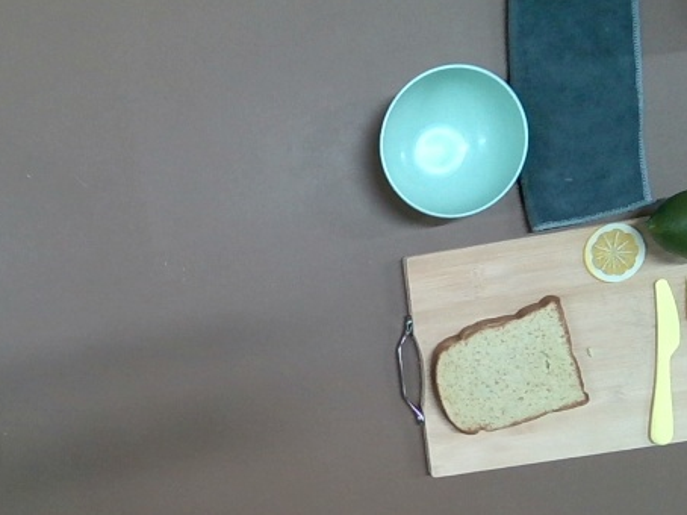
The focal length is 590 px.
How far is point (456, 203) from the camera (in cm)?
55.5
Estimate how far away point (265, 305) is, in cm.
60.9
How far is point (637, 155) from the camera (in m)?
0.57
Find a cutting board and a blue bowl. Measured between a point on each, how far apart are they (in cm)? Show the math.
Cutting board: at (462, 287), depth ≈ 59.0 cm
Blue bowl: at (456, 124), depth ≈ 56.1 cm
Difference across the image ≈ 15.4 cm
Depth difference = 59.0 - 56.1 = 2.9 cm
Distance = √(difference across the image² + depth difference²) = √(15.4² + 2.9²) = 15.7 cm
